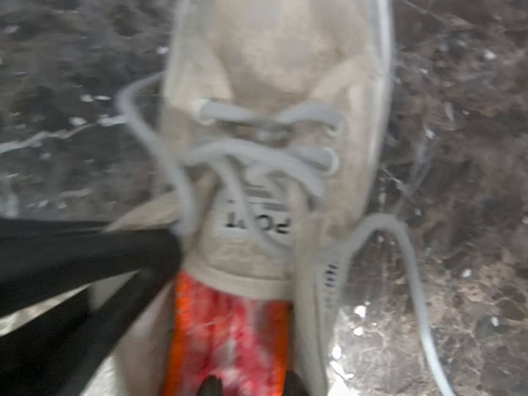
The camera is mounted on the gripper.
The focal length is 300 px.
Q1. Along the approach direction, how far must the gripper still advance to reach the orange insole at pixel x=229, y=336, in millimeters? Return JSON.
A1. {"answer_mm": 22}

